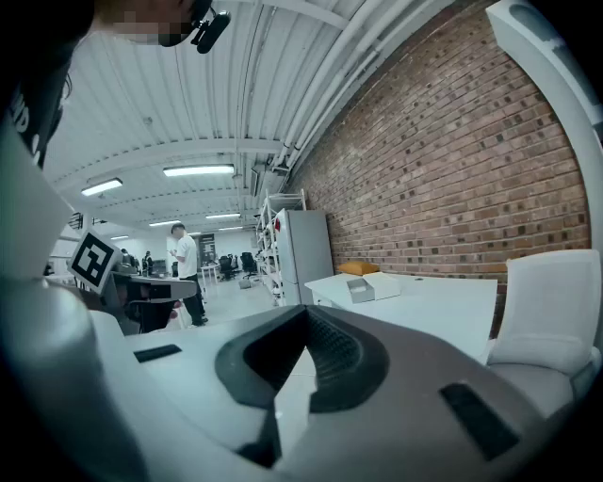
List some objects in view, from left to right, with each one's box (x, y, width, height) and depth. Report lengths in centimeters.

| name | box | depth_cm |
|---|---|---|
| black office chair | [219, 256, 16, 25] | 450.6 |
| black office chair | [241, 252, 16, 27] | 462.8 |
| white metal shelf | [256, 189, 50, 117] | 226.3 |
| grey refrigerator | [275, 210, 59, 96] | 158.6 |
| white open box | [347, 272, 53, 31] | 66.6 |

